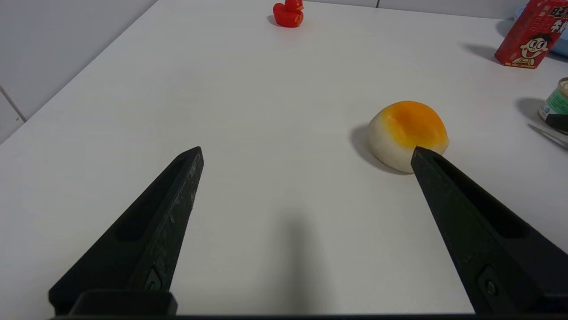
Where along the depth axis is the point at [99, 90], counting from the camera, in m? It's 0.300 meters away.
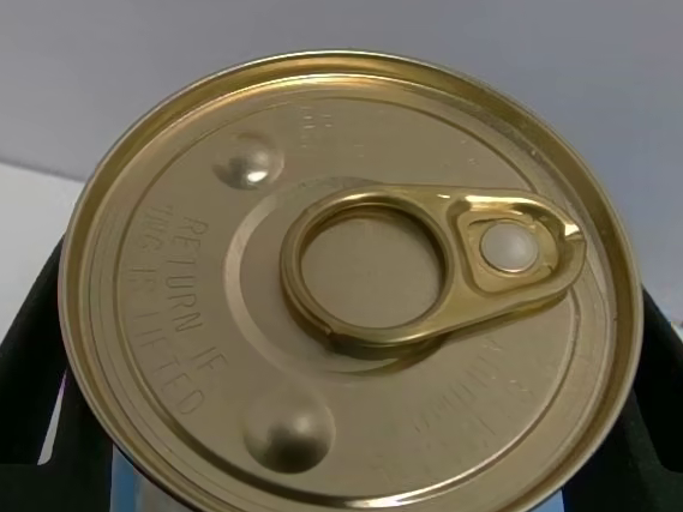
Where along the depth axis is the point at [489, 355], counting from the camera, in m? It's 0.087 meters away.
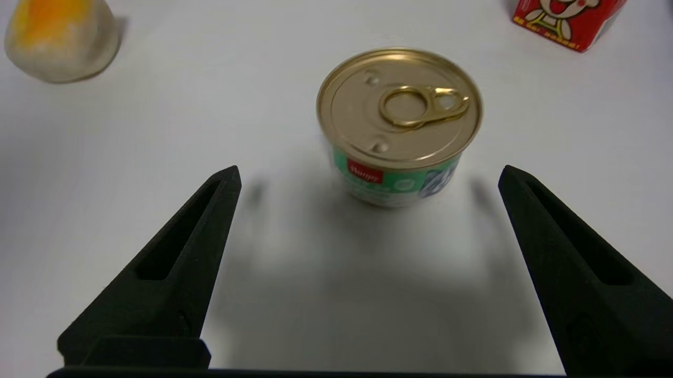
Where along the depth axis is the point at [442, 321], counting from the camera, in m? It's 0.129 meters away.
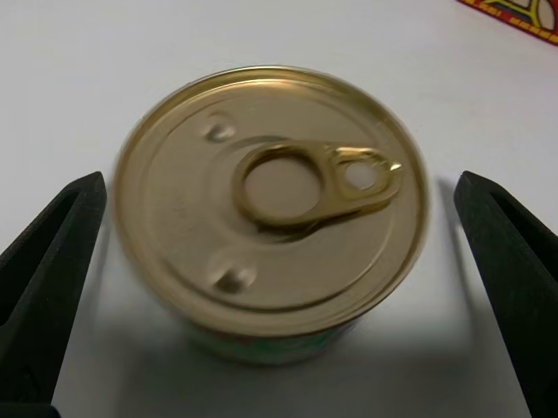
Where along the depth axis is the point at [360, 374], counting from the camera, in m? It's 0.113 meters away.
